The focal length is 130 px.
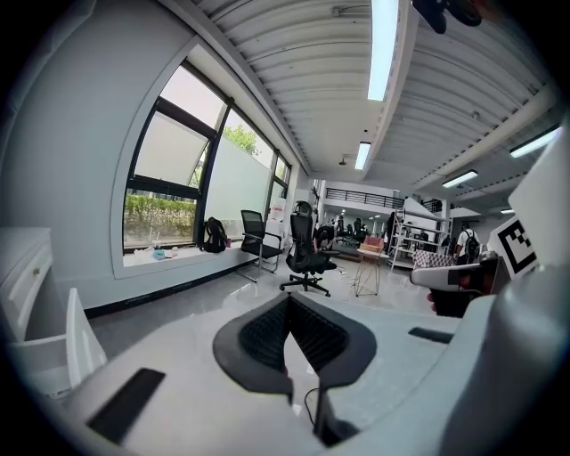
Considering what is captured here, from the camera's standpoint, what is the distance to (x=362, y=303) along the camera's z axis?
1.569m

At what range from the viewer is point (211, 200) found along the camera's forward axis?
1.727 metres

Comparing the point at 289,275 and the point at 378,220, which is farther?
the point at 378,220

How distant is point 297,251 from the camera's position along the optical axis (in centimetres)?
154.3

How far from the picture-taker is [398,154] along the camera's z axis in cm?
242.0

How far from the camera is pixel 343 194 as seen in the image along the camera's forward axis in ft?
14.429

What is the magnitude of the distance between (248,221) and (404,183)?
486.9 cm

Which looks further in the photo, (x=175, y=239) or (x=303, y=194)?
(x=303, y=194)

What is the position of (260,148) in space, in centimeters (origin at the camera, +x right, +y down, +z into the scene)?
(-53.7, -162.6, 255.7)

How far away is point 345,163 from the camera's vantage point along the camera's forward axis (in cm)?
330.8

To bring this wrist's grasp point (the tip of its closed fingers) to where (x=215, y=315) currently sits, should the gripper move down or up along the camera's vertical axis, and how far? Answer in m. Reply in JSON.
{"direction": "down", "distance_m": 0.749}

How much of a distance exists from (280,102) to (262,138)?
817mm

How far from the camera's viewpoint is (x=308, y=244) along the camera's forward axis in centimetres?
144.8

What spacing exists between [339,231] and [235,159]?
12.065 ft

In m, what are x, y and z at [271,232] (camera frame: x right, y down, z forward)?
(-0.296, 0.116, 2.624)

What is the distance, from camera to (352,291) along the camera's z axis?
1883 millimetres

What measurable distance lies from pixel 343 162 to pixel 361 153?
3.050 feet

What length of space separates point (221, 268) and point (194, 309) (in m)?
0.730

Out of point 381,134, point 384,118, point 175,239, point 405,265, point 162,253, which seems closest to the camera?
point 162,253

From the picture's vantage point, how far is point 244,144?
2.117 m

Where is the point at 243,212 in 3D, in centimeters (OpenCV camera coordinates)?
(-62.9, -20.2, 192.7)

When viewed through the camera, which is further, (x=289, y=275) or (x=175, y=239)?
(x=289, y=275)

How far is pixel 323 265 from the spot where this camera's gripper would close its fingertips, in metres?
1.489

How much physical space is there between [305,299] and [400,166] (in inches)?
176.61

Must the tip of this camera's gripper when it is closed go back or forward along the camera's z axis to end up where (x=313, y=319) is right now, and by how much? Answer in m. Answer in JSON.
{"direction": "back", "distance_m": 0.034}

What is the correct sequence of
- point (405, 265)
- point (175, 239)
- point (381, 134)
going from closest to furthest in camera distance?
point (175, 239)
point (381, 134)
point (405, 265)

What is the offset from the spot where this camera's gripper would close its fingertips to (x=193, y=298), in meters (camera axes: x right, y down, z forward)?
(-0.948, 0.687, 1.004)
